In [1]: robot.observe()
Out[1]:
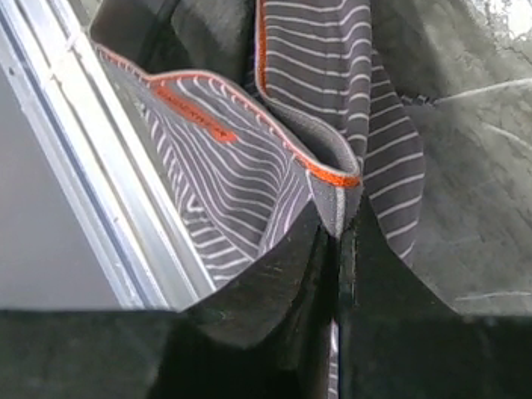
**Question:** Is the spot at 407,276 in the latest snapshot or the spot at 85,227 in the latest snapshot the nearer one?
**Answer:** The spot at 407,276 in the latest snapshot

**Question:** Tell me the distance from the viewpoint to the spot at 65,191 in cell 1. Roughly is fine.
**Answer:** 40 cm

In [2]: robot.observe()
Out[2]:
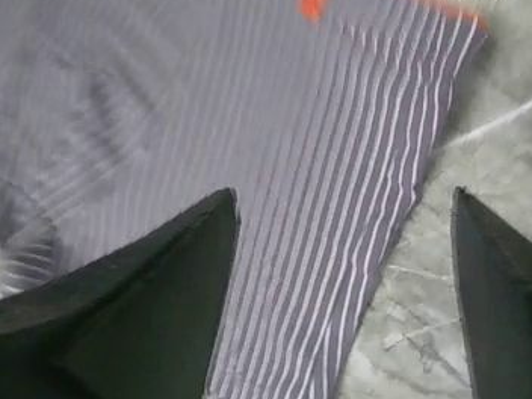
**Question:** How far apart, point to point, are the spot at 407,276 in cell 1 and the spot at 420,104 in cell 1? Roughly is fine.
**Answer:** 14 cm

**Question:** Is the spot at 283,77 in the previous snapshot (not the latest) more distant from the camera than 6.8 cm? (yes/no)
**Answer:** Yes

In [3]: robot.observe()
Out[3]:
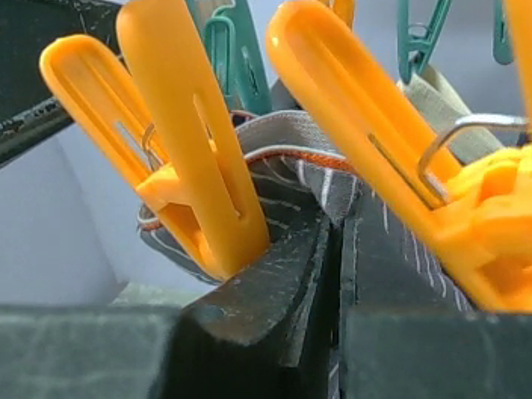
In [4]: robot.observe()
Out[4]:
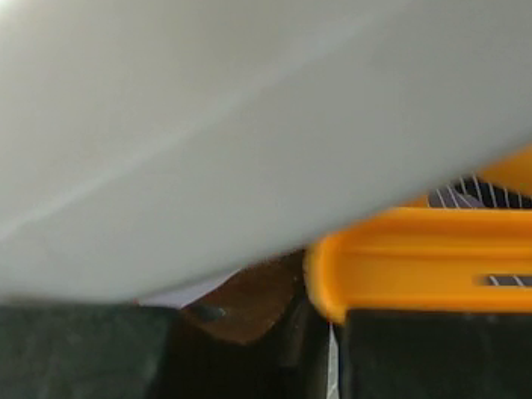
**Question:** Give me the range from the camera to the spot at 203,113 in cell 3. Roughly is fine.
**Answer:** 11 cm

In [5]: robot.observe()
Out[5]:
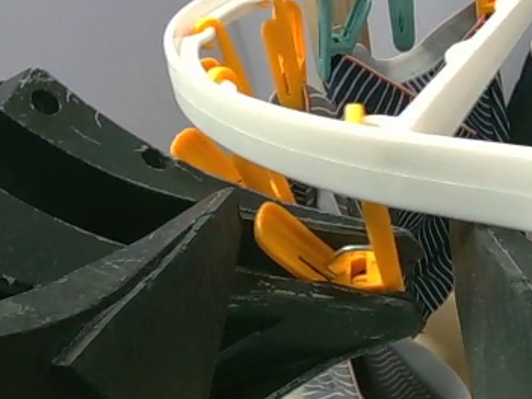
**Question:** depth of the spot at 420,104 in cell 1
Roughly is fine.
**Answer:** 22 cm

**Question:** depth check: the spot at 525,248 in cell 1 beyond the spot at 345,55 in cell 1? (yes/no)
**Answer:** Yes

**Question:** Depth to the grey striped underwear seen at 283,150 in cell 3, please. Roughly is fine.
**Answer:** 14 cm

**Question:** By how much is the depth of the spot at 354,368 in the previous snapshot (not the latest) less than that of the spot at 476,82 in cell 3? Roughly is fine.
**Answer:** 40 cm

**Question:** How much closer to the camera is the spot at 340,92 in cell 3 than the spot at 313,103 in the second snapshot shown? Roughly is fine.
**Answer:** 20 cm

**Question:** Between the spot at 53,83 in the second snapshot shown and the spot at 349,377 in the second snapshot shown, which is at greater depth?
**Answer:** The spot at 53,83 in the second snapshot shown

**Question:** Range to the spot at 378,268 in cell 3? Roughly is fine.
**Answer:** 9 cm

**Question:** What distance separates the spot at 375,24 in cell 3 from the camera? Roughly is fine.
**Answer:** 43 cm

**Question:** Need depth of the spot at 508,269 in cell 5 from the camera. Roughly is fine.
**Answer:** 9 cm

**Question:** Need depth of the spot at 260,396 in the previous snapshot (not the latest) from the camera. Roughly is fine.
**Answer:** 5 cm

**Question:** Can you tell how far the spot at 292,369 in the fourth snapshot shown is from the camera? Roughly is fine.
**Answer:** 7 cm

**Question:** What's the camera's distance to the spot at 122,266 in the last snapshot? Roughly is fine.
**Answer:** 10 cm

